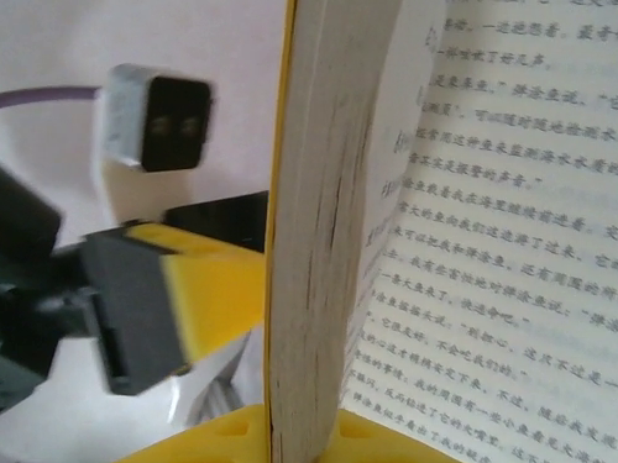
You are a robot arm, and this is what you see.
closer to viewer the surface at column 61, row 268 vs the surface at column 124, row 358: The surface at column 124, row 358
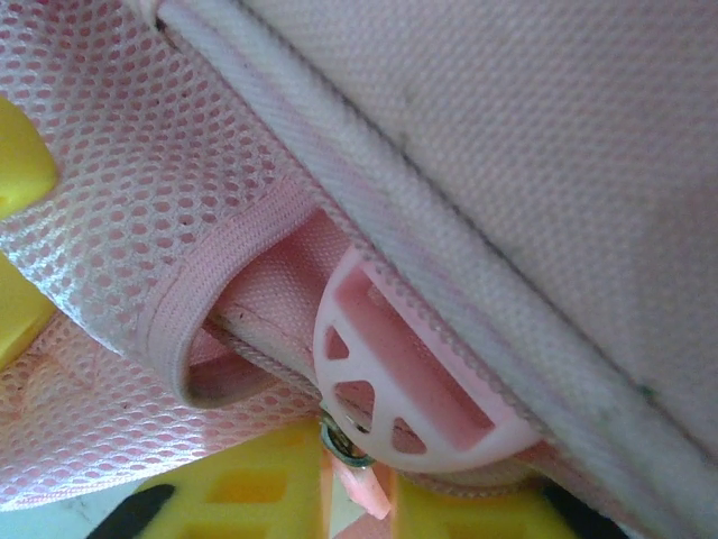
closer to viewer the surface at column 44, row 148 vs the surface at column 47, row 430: The surface at column 44, row 148
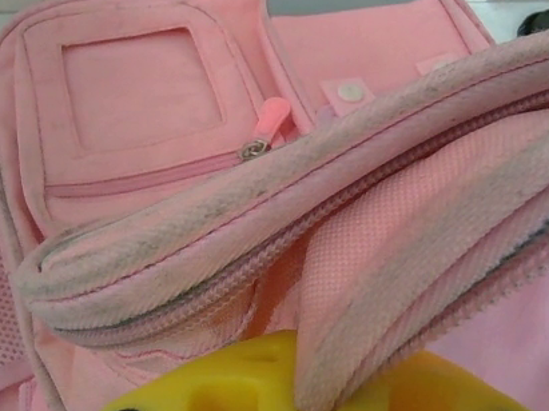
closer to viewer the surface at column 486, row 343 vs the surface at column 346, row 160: The surface at column 346, row 160
